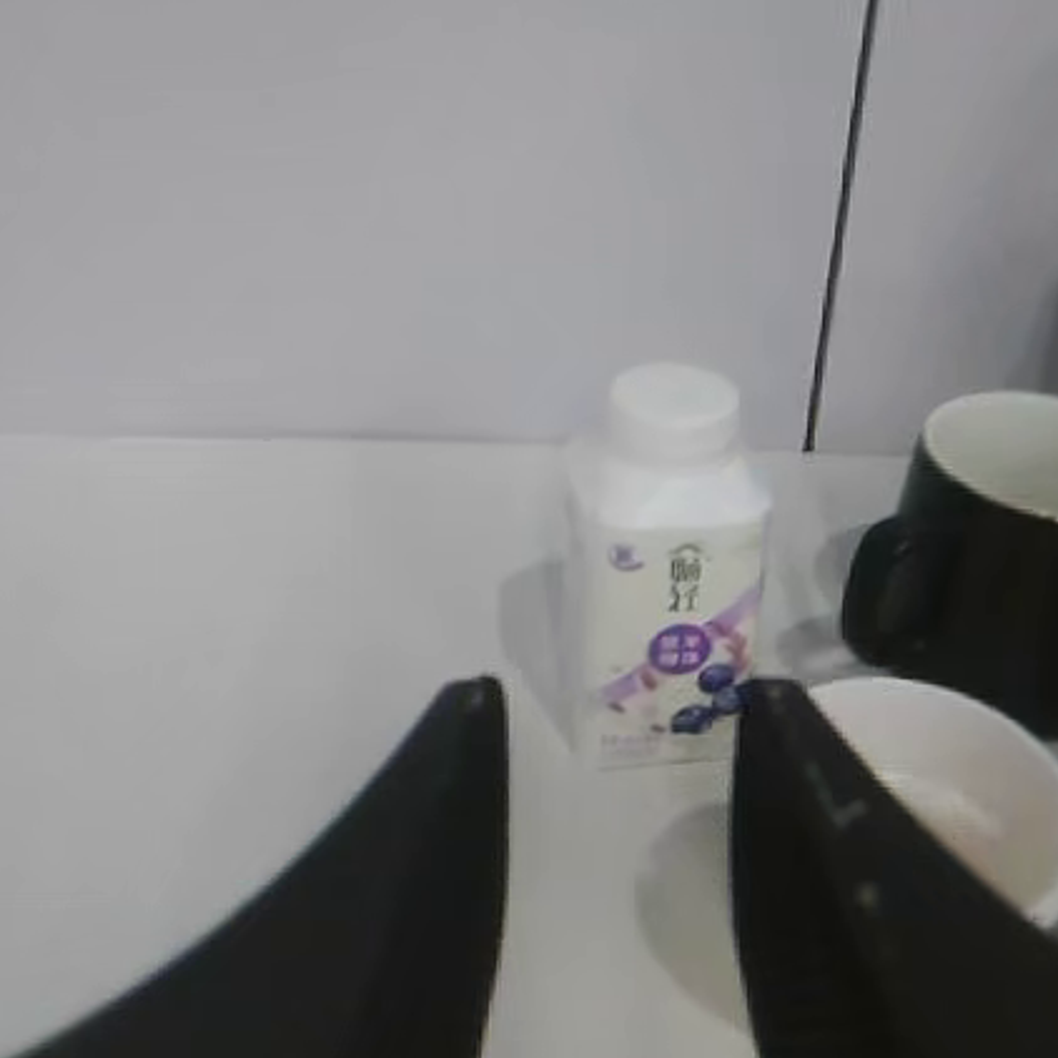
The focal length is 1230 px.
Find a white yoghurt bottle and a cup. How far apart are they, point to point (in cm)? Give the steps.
White yoghurt bottle: pixel (668, 497), depth ~ 34.9 cm
Cup: pixel (1006, 590), depth ~ 38.3 cm
Offset across the image ~ 11.1 cm
Depth offset = 38.3 - 34.9 = 3.4 cm
Straight-line distance = sqrt(offset across the image**2 + depth offset**2) = sqrt(11.1**2 + 3.4**2) = 11.6 cm
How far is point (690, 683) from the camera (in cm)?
37.3
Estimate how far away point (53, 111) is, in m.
0.482
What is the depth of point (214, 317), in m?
0.526
